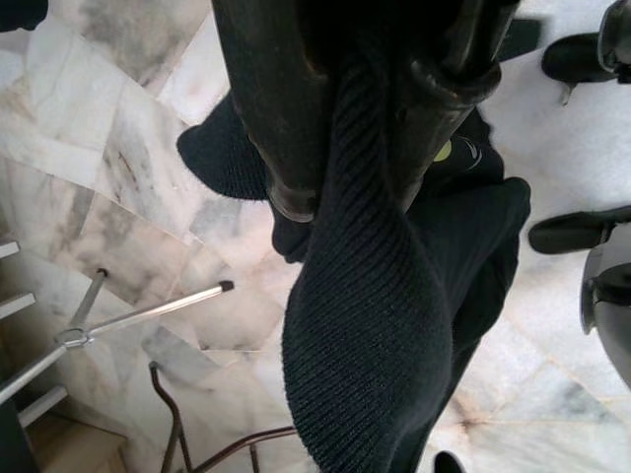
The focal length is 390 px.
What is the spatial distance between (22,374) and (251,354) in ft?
1.616

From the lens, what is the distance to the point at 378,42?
2.17 inches

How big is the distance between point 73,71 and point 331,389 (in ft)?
3.777

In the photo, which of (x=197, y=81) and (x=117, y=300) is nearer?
(x=197, y=81)

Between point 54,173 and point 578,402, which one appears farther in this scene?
point 54,173

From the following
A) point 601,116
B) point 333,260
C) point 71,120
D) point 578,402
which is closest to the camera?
point 333,260

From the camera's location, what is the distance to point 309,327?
0.220 feet

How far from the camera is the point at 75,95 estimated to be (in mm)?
965

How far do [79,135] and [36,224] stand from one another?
36.7 centimetres

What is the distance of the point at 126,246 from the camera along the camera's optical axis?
1074 mm

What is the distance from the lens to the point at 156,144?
92.8cm

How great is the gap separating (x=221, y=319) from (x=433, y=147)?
3.371ft

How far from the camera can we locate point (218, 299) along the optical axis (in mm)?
1015

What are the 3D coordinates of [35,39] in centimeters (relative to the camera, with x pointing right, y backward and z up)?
(-68.9, -95.2, 50.6)

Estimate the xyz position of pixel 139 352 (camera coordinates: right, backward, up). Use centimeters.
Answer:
(-54.4, -120.3, -32.7)

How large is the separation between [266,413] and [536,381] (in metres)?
0.690

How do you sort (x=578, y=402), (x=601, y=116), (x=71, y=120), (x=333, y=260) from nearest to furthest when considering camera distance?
(x=333, y=260), (x=601, y=116), (x=578, y=402), (x=71, y=120)

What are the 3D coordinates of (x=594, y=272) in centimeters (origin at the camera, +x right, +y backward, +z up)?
(31.3, -44.0, -3.0)

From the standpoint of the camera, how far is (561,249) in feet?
2.197

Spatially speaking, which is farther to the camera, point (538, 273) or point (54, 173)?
point (54, 173)

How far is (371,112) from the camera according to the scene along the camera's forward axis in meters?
0.056

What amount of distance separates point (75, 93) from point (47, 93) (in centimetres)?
9.7

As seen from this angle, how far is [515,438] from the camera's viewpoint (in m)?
0.849
